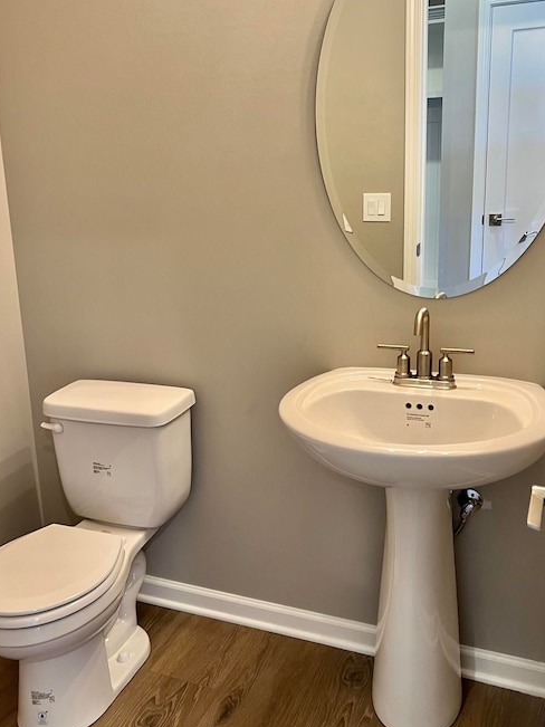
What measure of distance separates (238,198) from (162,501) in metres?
0.90

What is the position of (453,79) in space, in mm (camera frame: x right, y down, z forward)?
(432, -675, 1583)

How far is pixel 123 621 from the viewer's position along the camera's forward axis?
205 cm

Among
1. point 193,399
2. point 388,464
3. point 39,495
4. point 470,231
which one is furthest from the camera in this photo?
point 39,495

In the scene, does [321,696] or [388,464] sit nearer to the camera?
[388,464]

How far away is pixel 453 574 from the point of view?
174 centimetres

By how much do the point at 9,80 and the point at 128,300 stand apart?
774 millimetres

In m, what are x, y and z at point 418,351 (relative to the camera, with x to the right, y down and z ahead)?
(0.37, -0.03, 1.72)

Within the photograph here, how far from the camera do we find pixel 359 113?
1677 mm

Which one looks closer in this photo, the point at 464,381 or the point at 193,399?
the point at 464,381

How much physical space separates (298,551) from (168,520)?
414 mm

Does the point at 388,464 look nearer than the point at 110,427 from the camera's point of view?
Yes

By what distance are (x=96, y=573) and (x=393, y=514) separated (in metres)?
0.75

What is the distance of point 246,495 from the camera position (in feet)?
6.78

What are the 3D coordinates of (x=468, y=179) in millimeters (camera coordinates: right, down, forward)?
(474, -447, 1624)

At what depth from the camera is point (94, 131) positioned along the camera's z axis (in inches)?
77.1

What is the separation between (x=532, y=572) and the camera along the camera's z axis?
1792 millimetres

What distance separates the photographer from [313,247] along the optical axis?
1798 millimetres

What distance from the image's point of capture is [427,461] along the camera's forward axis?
4.36 feet

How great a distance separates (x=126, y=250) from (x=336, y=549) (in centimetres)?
108

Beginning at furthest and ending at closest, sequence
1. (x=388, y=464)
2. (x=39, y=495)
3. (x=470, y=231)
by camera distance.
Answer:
(x=39, y=495) → (x=470, y=231) → (x=388, y=464)

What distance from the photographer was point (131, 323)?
2075 millimetres

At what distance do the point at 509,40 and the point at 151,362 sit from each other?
1304 millimetres
